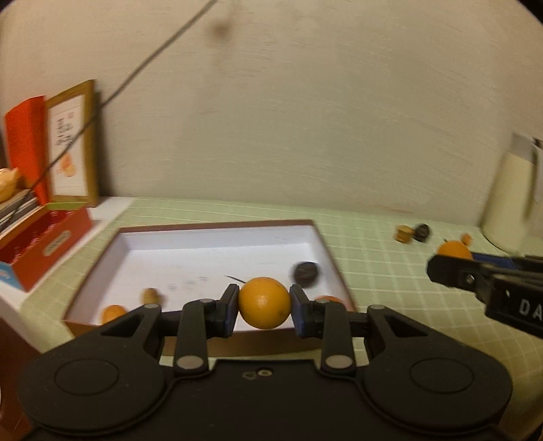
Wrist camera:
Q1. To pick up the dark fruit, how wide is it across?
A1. Roughly 3.6 centimeters

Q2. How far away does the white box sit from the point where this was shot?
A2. Roughly 39.9 centimeters

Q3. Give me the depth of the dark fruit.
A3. Roughly 32.5 centimeters

